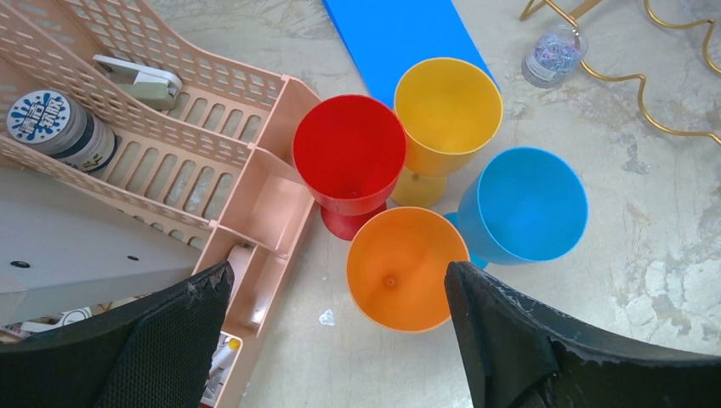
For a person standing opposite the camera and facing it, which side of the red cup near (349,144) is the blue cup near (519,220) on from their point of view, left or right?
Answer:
left
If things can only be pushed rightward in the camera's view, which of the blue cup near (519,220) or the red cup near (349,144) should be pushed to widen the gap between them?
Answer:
the blue cup
